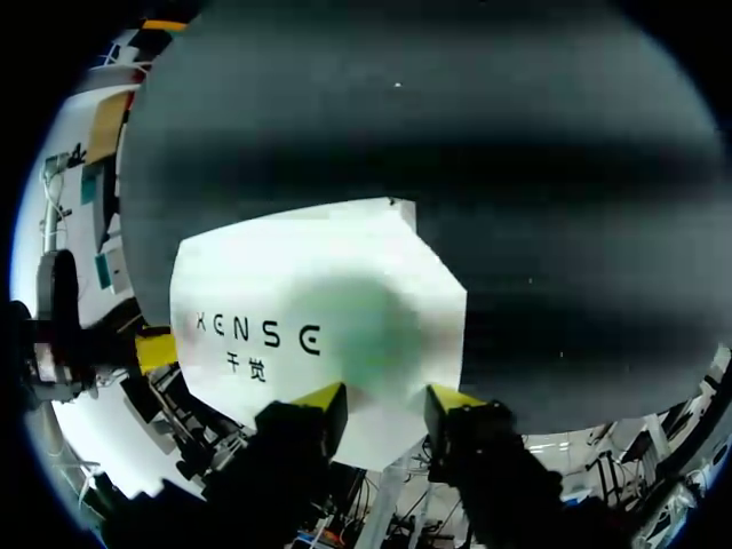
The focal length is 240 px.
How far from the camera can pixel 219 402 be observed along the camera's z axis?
0.150m

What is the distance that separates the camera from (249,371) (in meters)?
0.131

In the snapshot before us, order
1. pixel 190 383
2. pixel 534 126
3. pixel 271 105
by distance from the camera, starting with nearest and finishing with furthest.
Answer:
1. pixel 534 126
2. pixel 271 105
3. pixel 190 383

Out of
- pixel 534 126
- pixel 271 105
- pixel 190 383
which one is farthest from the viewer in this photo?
pixel 190 383

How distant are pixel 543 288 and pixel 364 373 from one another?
0.117 metres

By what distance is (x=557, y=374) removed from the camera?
0.140m

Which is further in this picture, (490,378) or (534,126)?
(490,378)

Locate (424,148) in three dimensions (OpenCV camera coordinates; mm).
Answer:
(24, -83, 117)

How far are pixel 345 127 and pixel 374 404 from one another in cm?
16.1

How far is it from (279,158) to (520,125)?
163 millimetres

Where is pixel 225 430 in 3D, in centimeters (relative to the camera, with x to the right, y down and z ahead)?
(-167.0, 146.1, 183.8)

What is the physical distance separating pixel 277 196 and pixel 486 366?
0.647 feet

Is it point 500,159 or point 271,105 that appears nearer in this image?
point 500,159

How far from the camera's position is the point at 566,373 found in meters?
0.137

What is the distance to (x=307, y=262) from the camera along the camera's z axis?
0.113 m

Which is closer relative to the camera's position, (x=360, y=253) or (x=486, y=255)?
(x=360, y=253)

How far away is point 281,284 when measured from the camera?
0.387ft

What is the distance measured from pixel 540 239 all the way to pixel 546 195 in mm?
27

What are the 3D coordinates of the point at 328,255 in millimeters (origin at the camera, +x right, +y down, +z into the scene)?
(-25, -18, 109)

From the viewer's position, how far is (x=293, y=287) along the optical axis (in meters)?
0.116

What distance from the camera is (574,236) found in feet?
0.351

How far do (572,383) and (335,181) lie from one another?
23.3cm

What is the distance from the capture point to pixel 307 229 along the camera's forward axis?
112 millimetres
